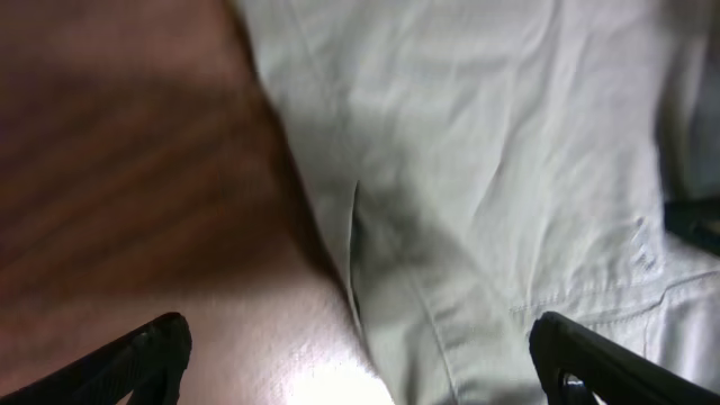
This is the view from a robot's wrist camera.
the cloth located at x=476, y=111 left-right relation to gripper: right
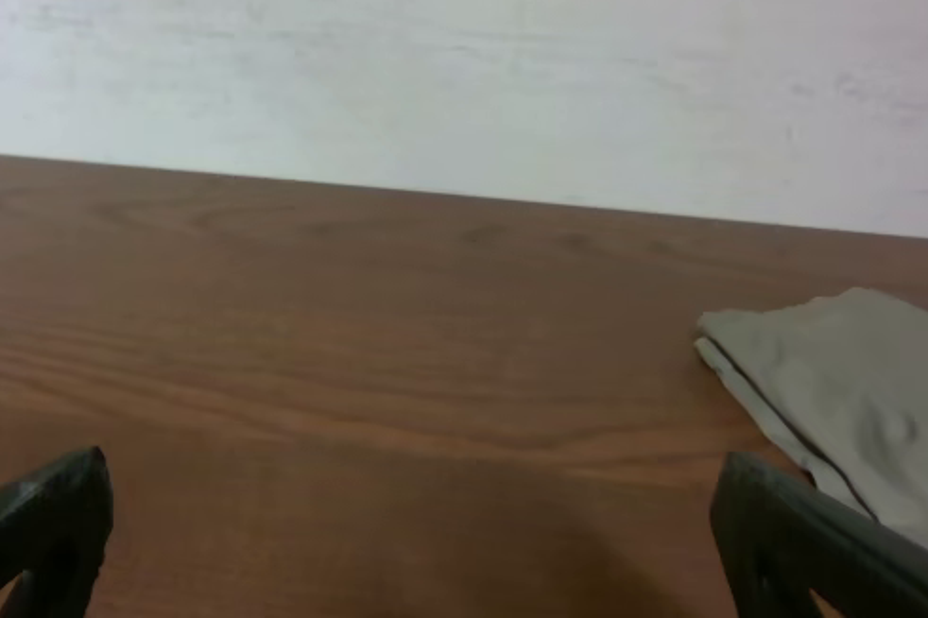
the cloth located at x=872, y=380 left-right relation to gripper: right
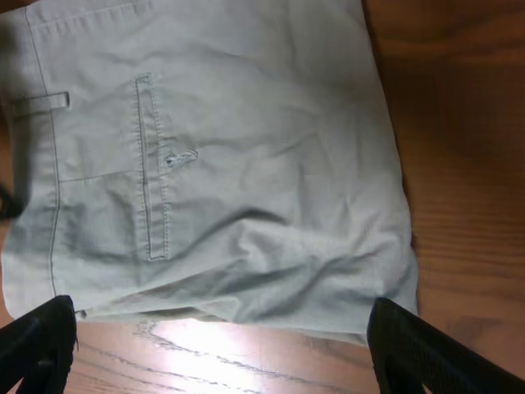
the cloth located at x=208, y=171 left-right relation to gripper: left
